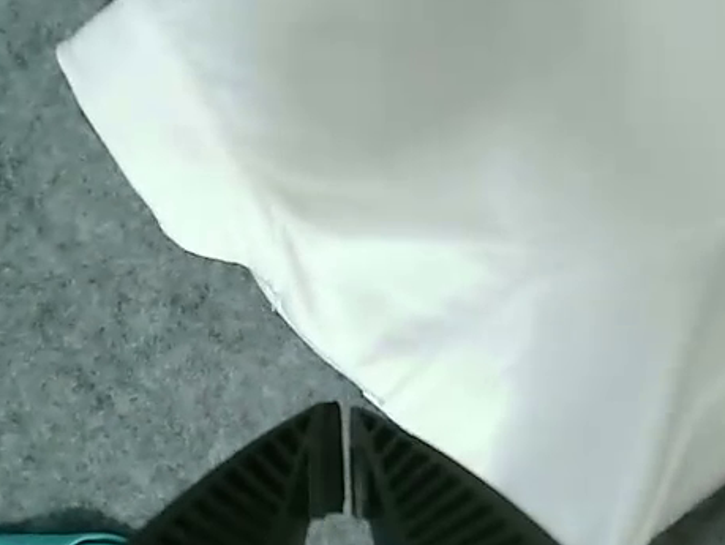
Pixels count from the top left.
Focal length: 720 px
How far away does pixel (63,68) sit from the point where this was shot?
170 millimeters
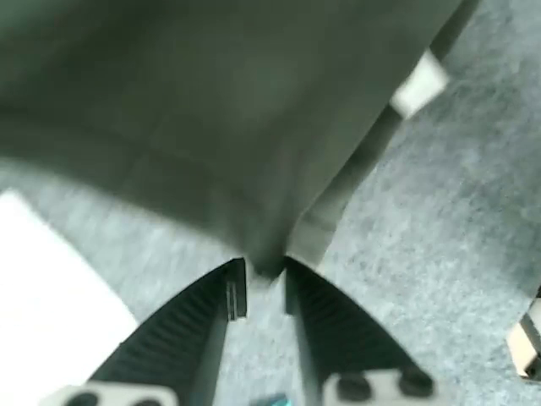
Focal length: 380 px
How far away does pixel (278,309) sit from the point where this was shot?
190 millimeters
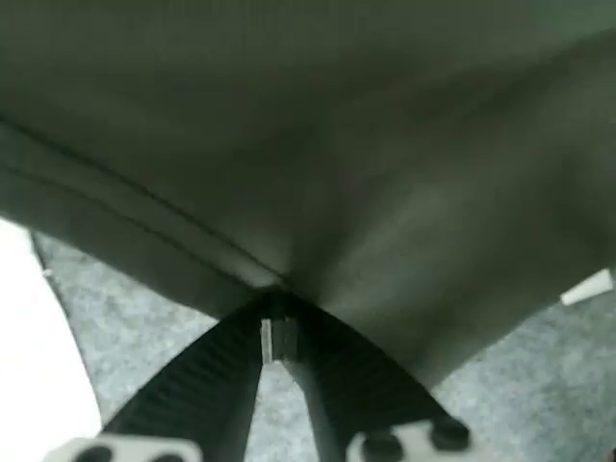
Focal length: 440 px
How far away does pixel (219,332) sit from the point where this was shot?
113 millimeters
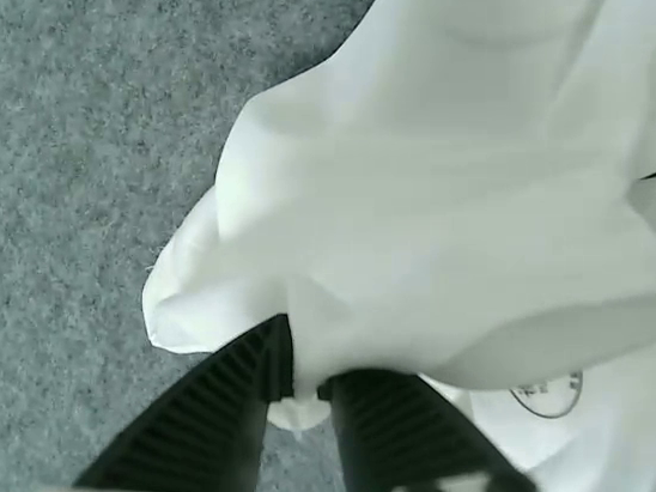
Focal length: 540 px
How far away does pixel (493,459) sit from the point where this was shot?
87 millimeters
